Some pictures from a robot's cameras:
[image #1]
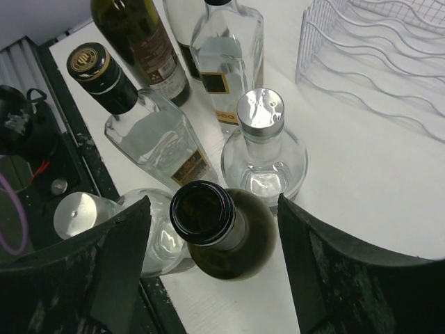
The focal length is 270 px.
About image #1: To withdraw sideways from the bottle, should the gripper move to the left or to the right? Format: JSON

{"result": "right"}

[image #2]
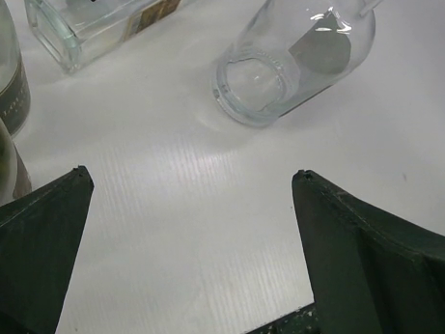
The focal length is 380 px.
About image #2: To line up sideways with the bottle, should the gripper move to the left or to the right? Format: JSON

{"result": "right"}

